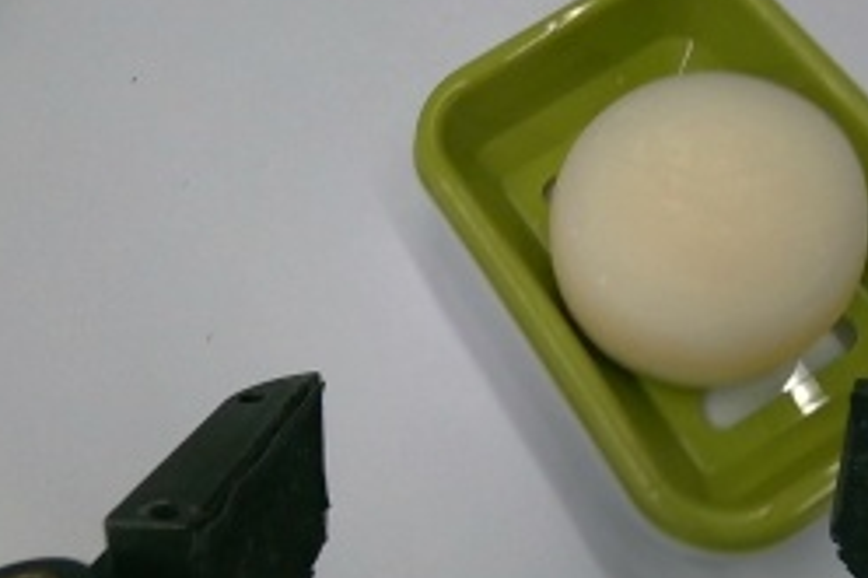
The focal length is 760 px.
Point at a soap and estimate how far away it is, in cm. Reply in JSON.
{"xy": [708, 222], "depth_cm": 15.3}
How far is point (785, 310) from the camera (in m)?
0.153
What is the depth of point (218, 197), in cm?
22.3
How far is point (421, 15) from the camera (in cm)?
23.1
